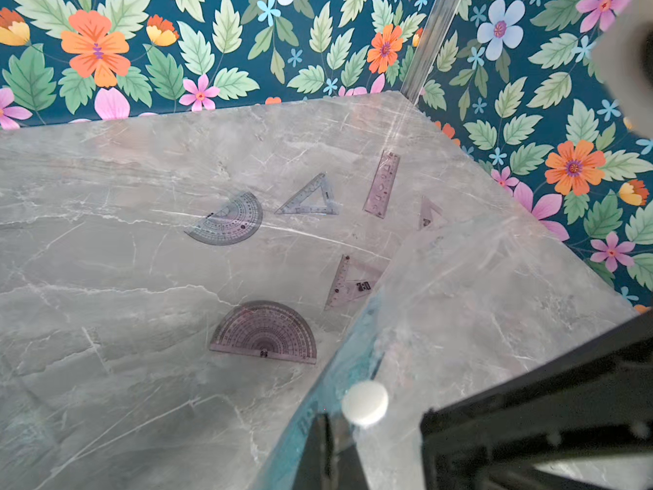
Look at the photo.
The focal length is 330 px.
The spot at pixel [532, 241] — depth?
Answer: About 51.0 cm.
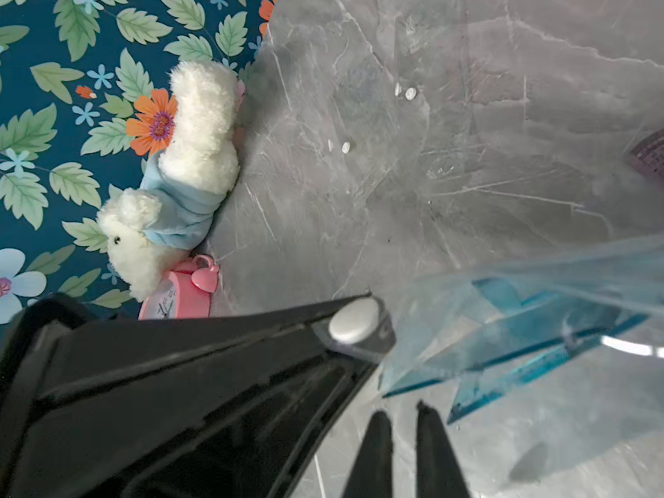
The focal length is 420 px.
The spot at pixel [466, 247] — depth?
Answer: About 32.8 cm.
